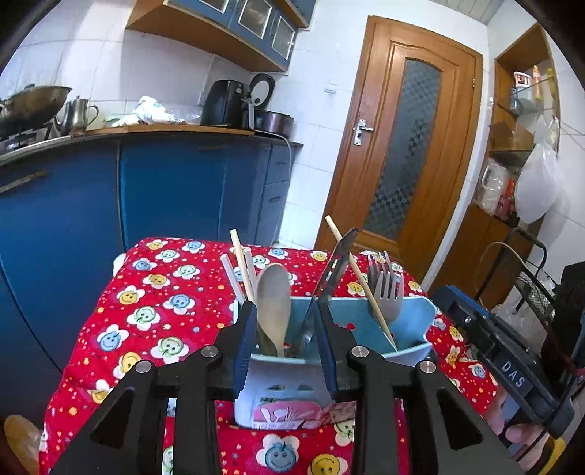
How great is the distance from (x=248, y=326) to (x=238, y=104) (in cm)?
118.8

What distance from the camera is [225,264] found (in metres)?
0.14

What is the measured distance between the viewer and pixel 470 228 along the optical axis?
0.99 meters

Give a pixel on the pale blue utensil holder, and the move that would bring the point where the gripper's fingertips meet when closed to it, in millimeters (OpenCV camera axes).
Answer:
(413, 318), offset (136, 38, 78)

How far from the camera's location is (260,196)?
1234mm

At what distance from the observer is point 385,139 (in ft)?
3.94

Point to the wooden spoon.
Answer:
[272,303]

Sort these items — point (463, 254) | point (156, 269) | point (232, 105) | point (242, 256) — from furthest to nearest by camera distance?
point (463, 254) > point (232, 105) > point (156, 269) > point (242, 256)

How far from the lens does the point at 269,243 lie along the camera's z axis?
5.380ft

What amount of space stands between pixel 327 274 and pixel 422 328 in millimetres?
137

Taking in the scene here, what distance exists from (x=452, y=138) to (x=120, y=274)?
5.509 feet

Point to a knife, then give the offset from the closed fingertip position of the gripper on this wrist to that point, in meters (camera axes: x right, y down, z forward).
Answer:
(336,270), offset (0.036, -0.020, 0.034)

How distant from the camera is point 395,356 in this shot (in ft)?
0.42

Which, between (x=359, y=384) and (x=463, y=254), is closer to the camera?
(x=359, y=384)

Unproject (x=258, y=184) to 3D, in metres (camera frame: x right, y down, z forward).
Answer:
(-0.155, -0.348, 1.156)

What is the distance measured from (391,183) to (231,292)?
1341mm

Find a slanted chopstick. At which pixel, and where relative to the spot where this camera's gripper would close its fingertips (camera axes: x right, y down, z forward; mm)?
(359,277), offset (60, -12, 50)

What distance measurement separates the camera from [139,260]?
30.8cm

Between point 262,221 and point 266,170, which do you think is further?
point 262,221

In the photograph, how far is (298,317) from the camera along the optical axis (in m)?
0.18

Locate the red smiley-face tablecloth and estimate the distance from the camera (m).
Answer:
(153, 311), 0.238 m

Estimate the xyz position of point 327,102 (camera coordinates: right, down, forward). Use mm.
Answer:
(267, -987, 1253)
